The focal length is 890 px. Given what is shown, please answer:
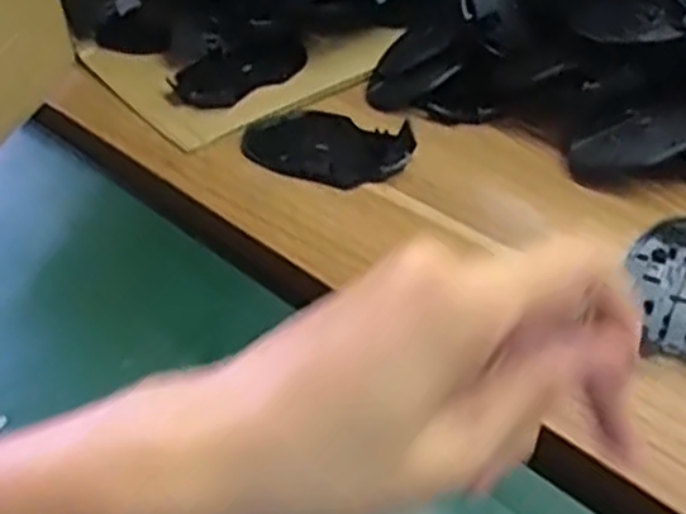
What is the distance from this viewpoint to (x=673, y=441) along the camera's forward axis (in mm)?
399

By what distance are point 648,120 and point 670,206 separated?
0.205ft

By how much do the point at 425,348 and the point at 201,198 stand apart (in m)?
0.345

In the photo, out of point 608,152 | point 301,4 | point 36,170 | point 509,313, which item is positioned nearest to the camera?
point 509,313

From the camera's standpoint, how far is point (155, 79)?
676 mm

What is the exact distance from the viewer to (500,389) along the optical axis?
10.12 inches

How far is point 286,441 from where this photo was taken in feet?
0.809

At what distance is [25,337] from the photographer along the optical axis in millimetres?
578

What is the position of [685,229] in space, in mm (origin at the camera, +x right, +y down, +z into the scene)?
(201, -16, 517)

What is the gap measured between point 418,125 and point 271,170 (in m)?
0.106

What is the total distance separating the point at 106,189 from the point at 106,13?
21.1 centimetres

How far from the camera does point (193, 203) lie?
1.801 feet

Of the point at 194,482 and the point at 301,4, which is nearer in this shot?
the point at 194,482

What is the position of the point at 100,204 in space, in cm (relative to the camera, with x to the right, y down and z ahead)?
(-16.2, -3.5, 59.8)

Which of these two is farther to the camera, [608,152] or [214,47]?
[214,47]

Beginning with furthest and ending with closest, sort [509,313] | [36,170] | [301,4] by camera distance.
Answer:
[301,4]
[36,170]
[509,313]

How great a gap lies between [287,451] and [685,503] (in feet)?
0.716

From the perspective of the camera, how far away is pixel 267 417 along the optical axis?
248 millimetres

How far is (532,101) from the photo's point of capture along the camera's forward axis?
0.610 m

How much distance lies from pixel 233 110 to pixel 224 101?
0.45 inches

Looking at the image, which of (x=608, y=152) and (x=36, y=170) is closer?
(x=608, y=152)

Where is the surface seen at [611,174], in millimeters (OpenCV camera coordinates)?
(170, -52, 556)

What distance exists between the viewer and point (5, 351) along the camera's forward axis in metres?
0.573
